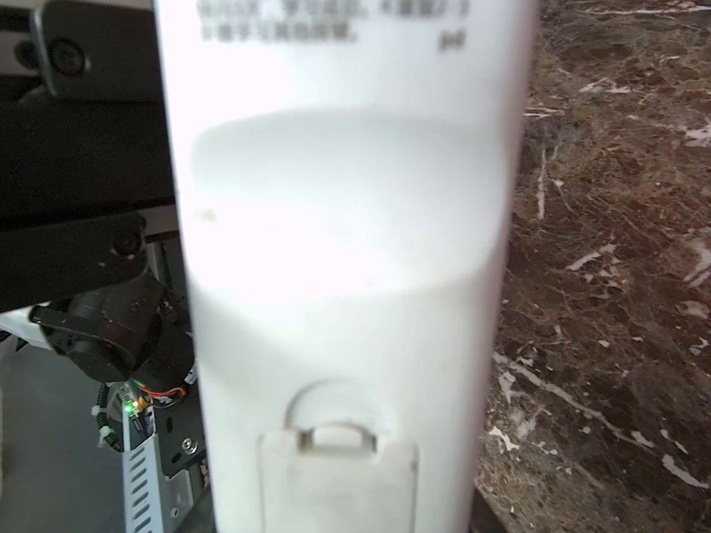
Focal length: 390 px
Pixel (612,45) is farther from the camera than pixel (673,249) by 5.7 inches.
Of pixel (609,236) and pixel (537,405), the one nearer the lens is pixel (537,405).
A straight line from pixel (609,236) to pixel (337,458) would be 13.3 inches long.
The range from the camera to pixel (564,334) is 11.6 inches.
The scene depth at pixel (337,458) is 2.4 inches.
The estimated depth of pixel (553,307) from the camera is 12.1 inches.
Pixel (553,307) and pixel (612,45) are 12.6 inches apart.
The distance from pixel (673,249) to pixel (537,405) is 6.0 inches.
